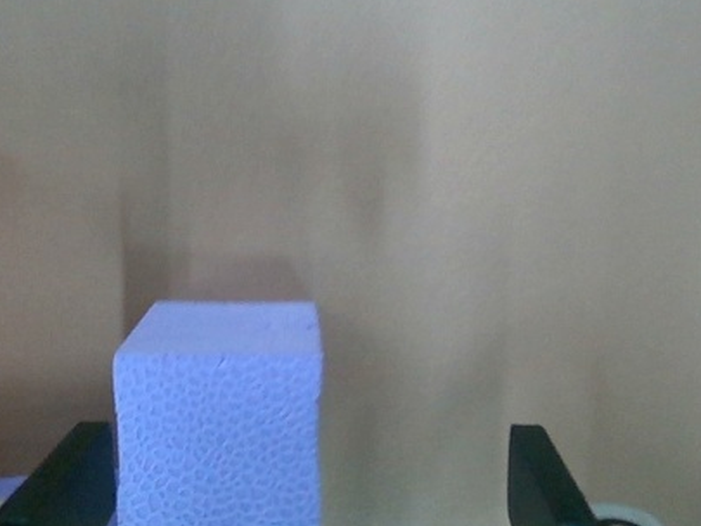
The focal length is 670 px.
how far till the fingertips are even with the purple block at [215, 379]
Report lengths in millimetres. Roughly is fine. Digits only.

14

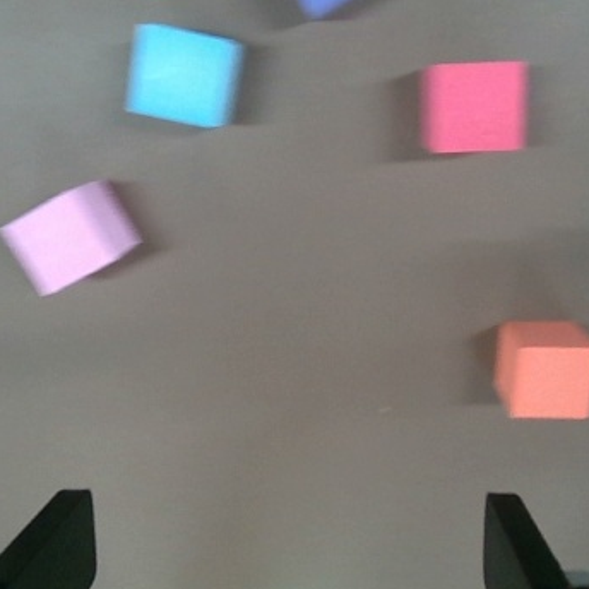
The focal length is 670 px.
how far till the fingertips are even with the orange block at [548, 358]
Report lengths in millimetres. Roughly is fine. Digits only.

339

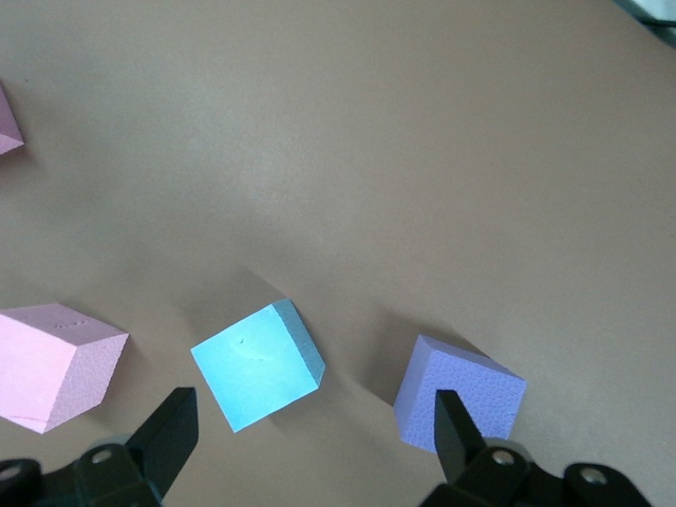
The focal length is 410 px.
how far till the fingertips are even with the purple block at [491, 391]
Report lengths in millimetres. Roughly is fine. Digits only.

81

